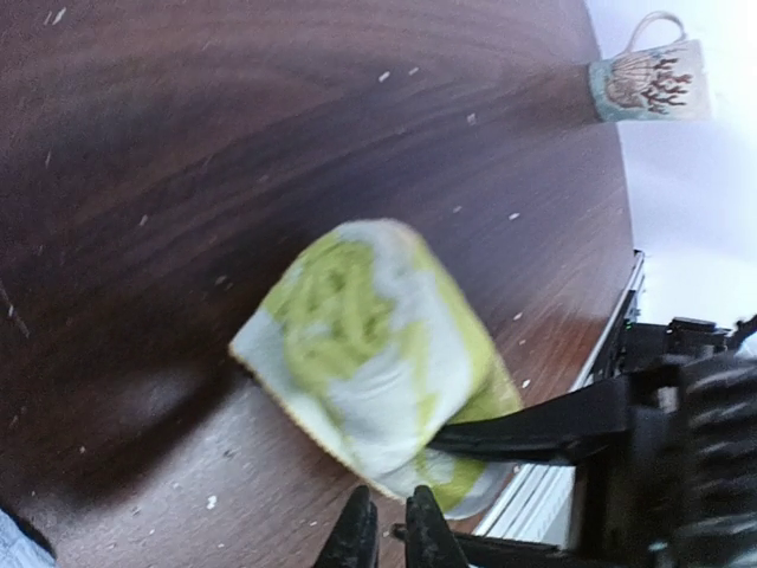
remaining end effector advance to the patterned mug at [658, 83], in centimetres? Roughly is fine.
about 31 centimetres
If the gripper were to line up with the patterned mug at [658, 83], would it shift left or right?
right
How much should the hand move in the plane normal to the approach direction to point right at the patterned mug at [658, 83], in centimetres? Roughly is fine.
right: 27 centimetres / up: 16 centimetres
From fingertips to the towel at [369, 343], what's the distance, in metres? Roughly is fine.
about 0.04 metres
